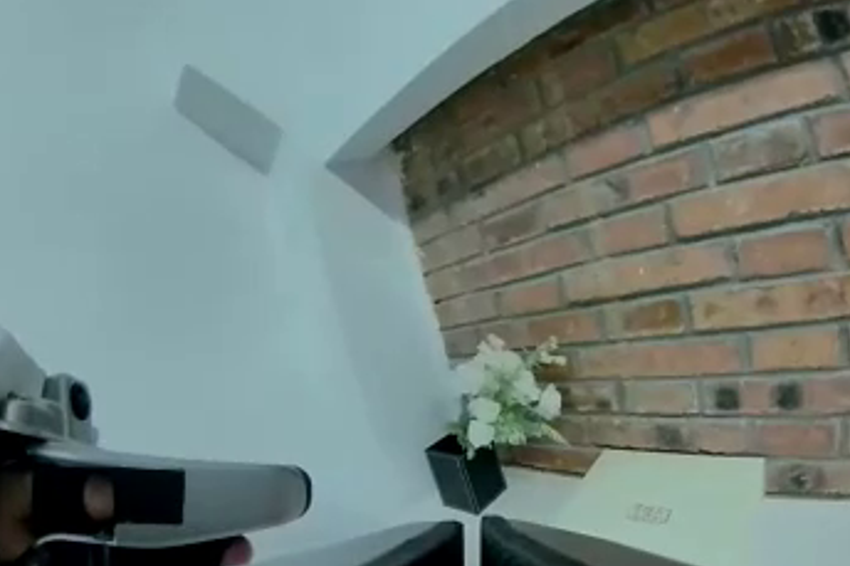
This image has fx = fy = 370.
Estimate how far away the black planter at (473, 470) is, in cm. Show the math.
True span: about 11.4 cm
Edge pixels: (436, 483), (497, 463)
Span in the image = sqrt((497 - 436)^2 + (483 - 463)^2) = 64 px
Depth = focal length * true span / span in the image = 370 * 11.4 / 64 = 65.9 cm
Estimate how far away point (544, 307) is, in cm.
60.7
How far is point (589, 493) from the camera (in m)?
0.49
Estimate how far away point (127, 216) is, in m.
0.48
